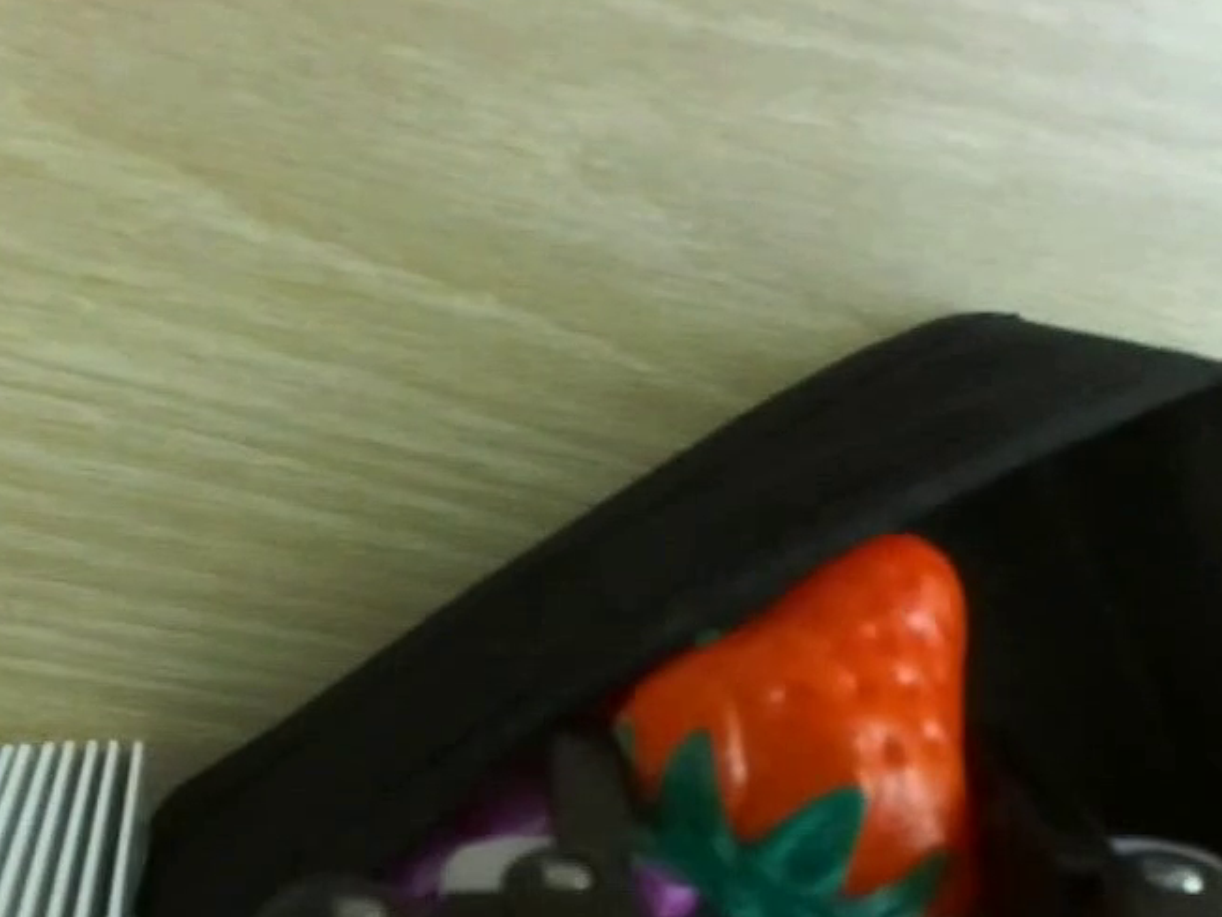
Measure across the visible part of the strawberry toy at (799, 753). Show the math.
Physical size ≈ 3.6 cm
Endpoints: (629, 760), (965, 748)
Size in the image = √((965 - 629)² + (760 - 748)²) = 336 px
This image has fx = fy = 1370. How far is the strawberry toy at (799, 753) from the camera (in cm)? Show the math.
Depth = focal length · physical size / size in the image = 1370 · 3.6 / 336 = 14.7 cm
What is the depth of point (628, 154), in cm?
20.8
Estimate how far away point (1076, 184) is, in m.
0.226
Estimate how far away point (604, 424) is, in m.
0.221
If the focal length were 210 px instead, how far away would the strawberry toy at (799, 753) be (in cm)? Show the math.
Depth = focal length · physical size / size in the image = 210 · 3.6 / 336 = 2.2 cm
